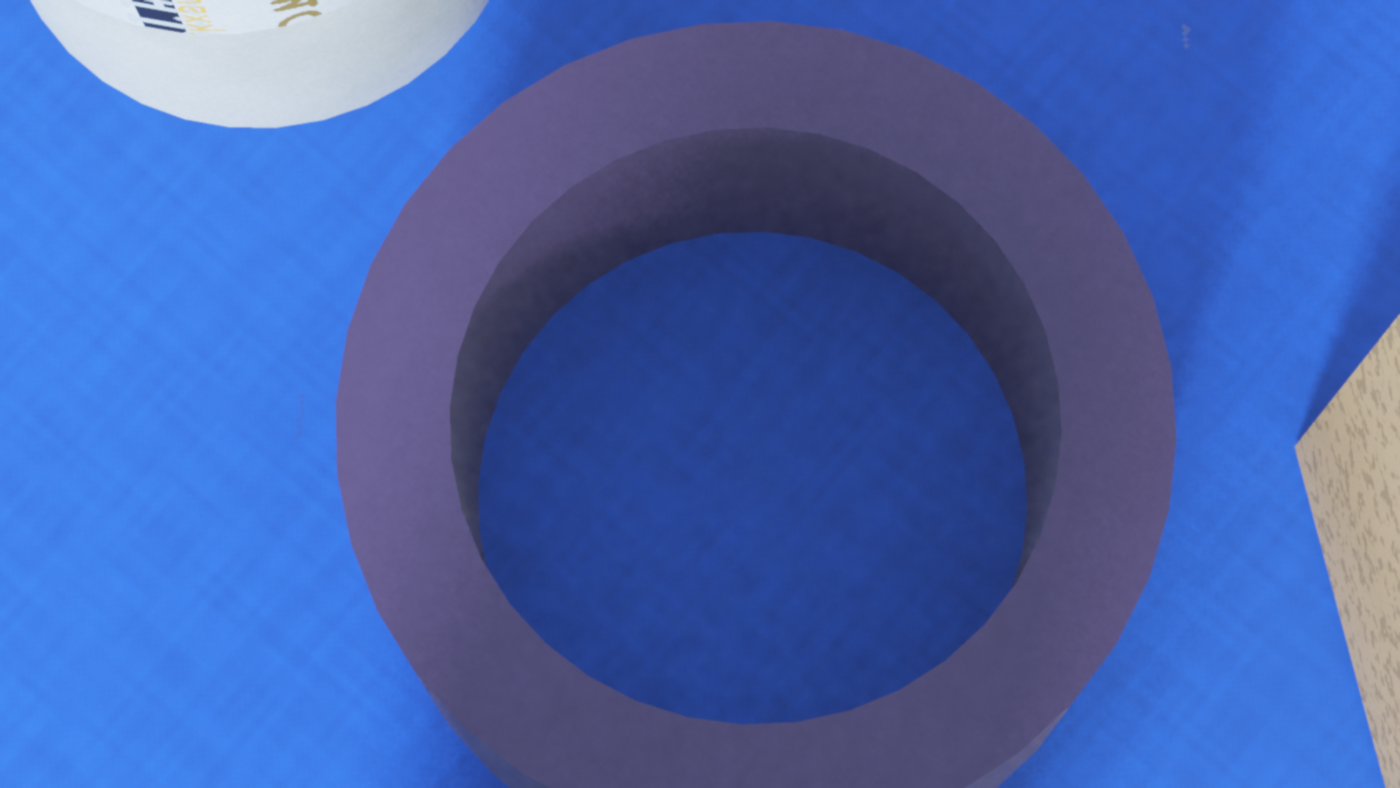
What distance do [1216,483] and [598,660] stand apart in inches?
3.50

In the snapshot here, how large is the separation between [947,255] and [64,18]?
12.4cm

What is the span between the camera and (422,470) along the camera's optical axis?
1.337 feet

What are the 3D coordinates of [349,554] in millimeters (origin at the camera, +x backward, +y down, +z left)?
(-454, 22, 48)

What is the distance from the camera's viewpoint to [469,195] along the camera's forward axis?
0.415m

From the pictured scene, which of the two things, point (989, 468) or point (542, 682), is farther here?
point (989, 468)

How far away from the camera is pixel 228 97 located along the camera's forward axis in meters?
0.455

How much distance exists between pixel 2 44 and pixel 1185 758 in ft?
0.639

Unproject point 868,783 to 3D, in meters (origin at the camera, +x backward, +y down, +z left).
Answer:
(-0.398, 0.047, -0.020)

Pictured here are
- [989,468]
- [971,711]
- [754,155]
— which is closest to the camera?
[971,711]

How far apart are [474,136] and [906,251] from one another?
0.220 ft

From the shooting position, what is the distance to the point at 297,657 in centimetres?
45.1

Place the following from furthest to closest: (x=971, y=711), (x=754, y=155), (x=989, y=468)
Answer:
(x=989, y=468), (x=754, y=155), (x=971, y=711)

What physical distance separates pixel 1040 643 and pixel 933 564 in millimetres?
52

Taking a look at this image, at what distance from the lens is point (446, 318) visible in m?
0.412

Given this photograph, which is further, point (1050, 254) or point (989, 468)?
point (989, 468)

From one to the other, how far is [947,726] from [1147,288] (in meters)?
0.061

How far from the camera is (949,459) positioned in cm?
45.6

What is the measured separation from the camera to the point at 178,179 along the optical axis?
1.530ft

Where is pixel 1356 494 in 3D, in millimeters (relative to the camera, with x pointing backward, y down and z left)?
(-425, 13, -85)

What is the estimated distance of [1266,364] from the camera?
0.459 metres

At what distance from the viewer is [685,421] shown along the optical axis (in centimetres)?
45.8

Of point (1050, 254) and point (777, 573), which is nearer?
point (1050, 254)
